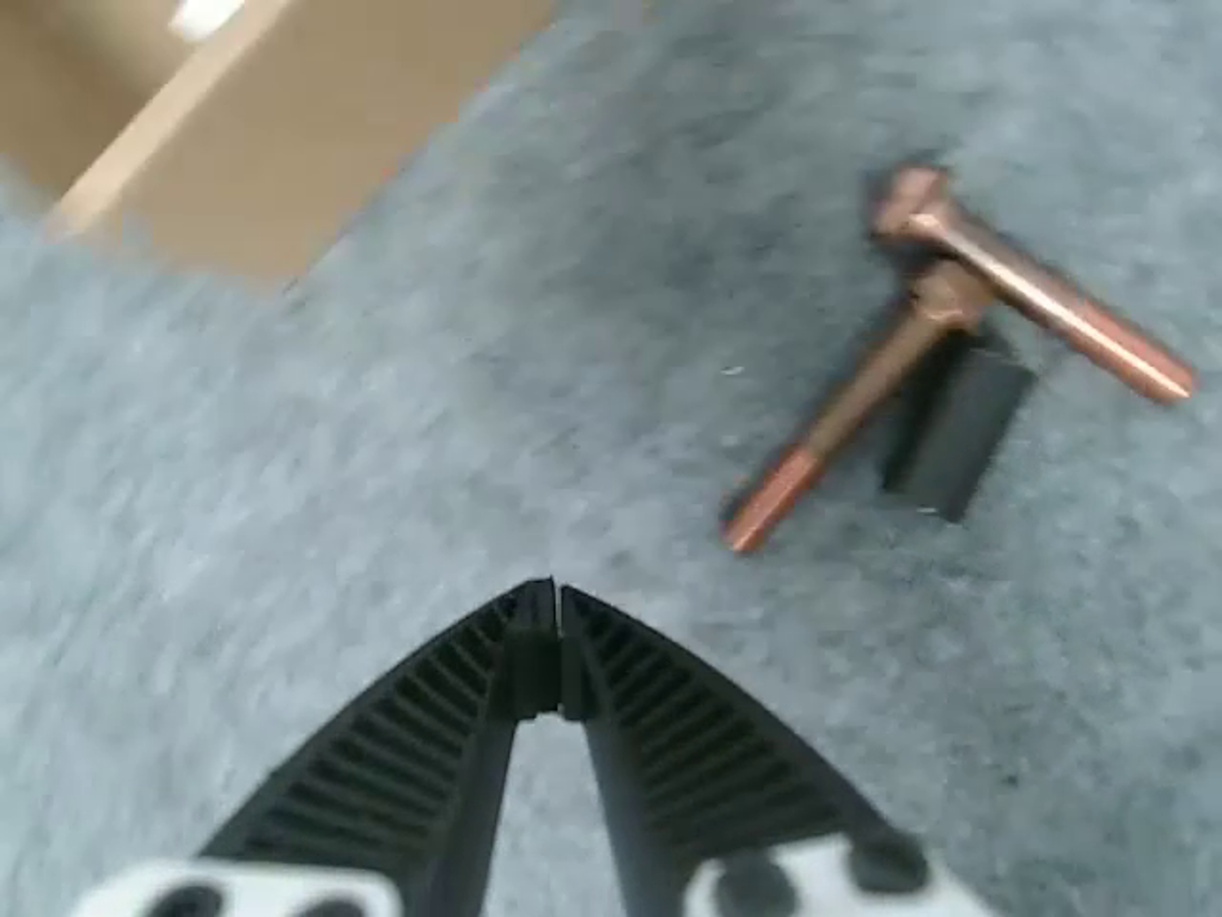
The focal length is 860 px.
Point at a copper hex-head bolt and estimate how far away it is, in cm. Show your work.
Pixel: (919, 211)
Edges: (890, 190), (1192, 373)
Size in the image = √((1192 − 890)² + (373 − 190)²) = 353 px
True size ≈ 7.1 cm
Distance from the camera = focal length × true size ÷ size in the image = 860 × 7.1 ÷ 353 = 17.3 cm
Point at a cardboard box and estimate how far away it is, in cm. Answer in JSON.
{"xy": [226, 151], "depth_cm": 15.8}
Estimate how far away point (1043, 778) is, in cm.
18.8
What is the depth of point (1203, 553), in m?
0.18
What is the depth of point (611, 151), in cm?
19.9
